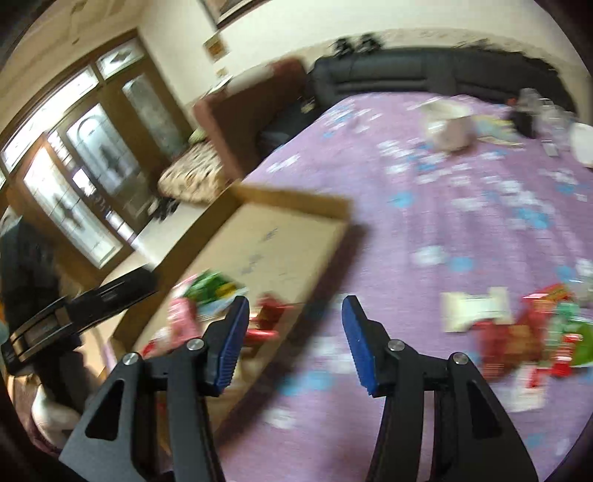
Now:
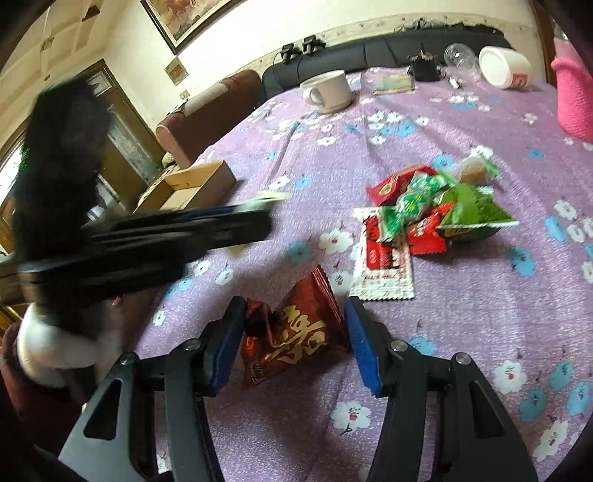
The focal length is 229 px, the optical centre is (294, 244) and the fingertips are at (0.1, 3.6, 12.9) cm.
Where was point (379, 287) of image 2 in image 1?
[525, 402]
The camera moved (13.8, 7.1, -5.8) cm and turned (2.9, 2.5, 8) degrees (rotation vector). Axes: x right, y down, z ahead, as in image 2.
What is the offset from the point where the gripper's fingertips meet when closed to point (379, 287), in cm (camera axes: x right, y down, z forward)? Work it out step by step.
Same point in image 1: (525, 402)
Lens distortion: too large to triangulate
Depth by eye ≈ 12.6 cm
Right of the camera ≈ 5.0 cm
Down from the camera ≈ 2.5 cm
Offset = (right, down, depth) - fingertips = (5.0, 2.5, 12.6) - (0.1, 3.6, 12.9) = (4.9, -1.1, -0.3) cm
Between the fingers? maybe
